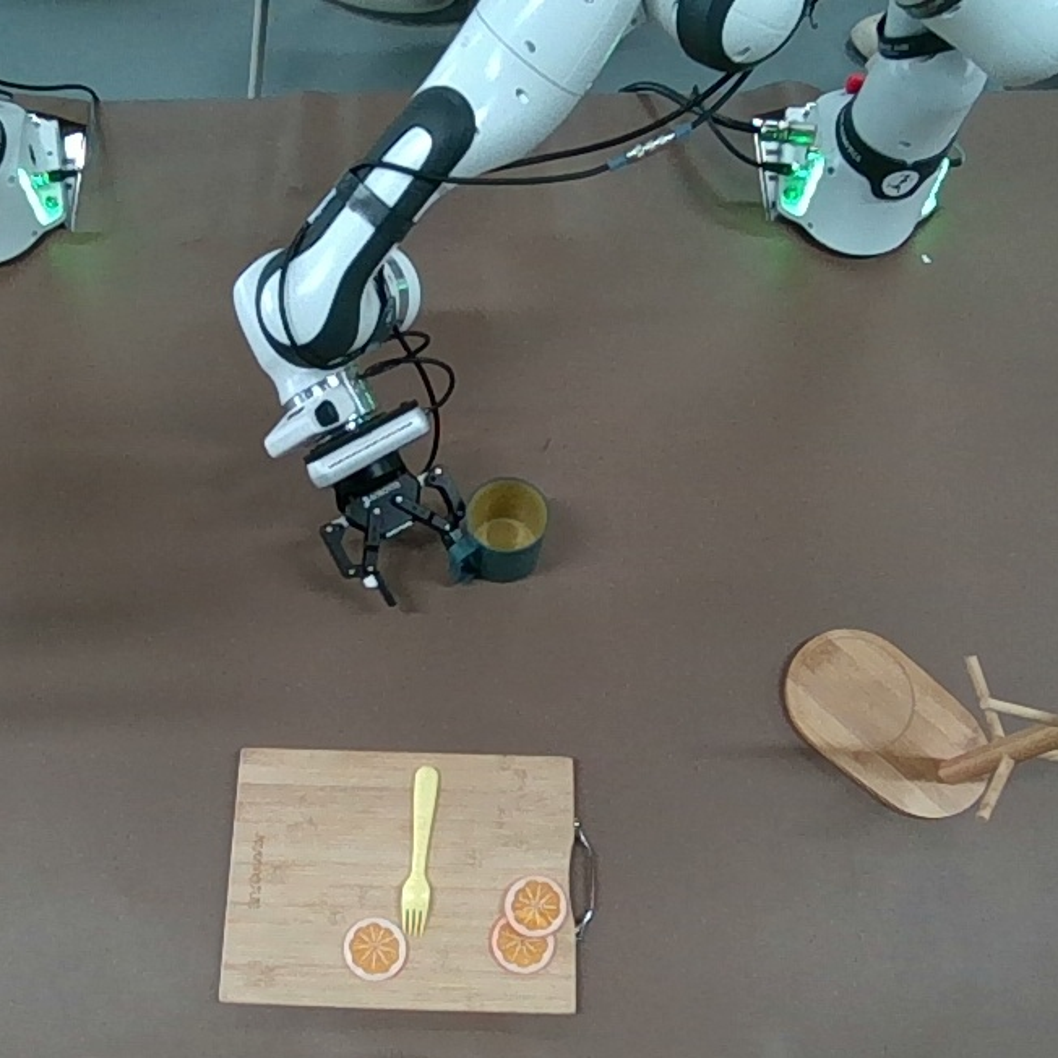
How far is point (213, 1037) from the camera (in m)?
0.986
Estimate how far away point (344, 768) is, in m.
1.053
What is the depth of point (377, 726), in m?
1.088
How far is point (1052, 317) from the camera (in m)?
1.245
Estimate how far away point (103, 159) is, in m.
1.343
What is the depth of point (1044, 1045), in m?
0.972
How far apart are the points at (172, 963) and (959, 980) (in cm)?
73.5
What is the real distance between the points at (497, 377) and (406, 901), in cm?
59.1
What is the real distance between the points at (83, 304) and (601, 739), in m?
0.787
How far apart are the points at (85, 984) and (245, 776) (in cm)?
24.0
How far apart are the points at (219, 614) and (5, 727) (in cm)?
24.4
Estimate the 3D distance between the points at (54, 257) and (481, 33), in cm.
68.4
